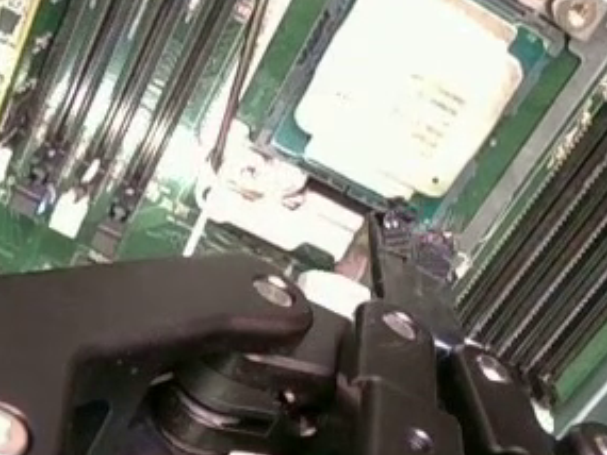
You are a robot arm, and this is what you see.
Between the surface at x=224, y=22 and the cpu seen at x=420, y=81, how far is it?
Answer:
4.7 cm.
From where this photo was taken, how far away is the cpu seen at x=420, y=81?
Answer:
19.5 cm.
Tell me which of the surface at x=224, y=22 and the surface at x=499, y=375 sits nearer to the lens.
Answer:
The surface at x=499, y=375.
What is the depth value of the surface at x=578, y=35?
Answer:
19.1 cm.
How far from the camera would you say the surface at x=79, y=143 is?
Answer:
20.8 cm.
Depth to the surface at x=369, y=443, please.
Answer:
8.9 cm.
